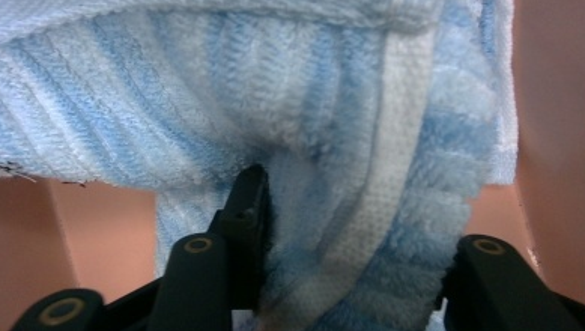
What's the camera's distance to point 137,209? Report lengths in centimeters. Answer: Roughly 13.0 centimeters from the viewpoint.
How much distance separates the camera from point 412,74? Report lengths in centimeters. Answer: Close to 6.1 centimeters.
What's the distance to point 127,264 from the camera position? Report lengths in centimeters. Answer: Somewhere near 13.0 centimeters.
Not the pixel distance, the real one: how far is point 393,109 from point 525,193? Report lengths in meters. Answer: I get 0.096 meters.
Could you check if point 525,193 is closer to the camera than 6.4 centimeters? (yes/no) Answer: No.
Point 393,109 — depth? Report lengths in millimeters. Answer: The camera is 62 millimeters from point 393,109.
